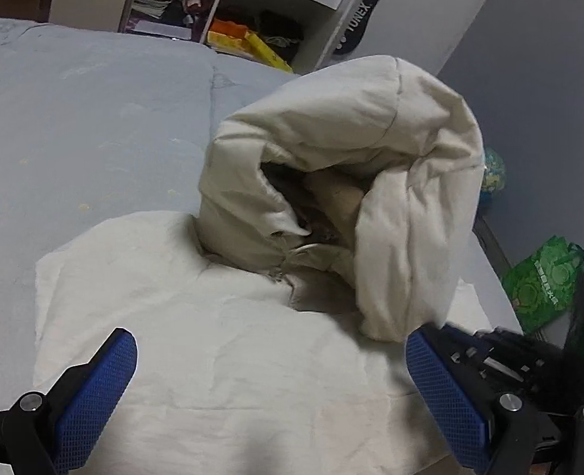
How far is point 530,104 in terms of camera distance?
137.1 centimetres

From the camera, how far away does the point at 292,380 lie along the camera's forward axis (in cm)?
26.3

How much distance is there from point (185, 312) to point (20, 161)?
33.8 centimetres

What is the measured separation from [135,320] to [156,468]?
130 mm

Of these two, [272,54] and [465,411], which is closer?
[465,411]

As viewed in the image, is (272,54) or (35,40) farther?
(272,54)

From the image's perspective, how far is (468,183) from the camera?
25.3 centimetres

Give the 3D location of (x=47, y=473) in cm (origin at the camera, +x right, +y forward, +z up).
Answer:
(-4.8, 3.9, -4.7)

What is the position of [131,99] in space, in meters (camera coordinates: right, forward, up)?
(-0.296, 0.529, 0.260)

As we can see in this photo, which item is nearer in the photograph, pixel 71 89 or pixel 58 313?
pixel 58 313

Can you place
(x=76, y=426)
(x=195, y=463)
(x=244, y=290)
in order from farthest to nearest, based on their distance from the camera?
1. (x=244, y=290)
2. (x=195, y=463)
3. (x=76, y=426)

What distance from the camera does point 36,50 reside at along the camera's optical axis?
1.641ft

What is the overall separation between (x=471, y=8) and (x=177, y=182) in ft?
7.873

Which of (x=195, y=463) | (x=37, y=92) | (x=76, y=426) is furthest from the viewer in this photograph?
(x=37, y=92)

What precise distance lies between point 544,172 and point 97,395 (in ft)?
6.095

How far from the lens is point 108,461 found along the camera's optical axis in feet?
0.536

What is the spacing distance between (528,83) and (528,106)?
150mm

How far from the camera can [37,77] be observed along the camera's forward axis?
0.455 m

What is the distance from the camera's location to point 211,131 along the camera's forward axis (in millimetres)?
560

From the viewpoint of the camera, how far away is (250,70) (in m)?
0.797

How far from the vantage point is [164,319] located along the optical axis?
0.269 metres

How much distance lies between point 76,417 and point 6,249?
32.8 centimetres

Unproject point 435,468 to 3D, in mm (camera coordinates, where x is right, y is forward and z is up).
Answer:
(165, 281, -257)
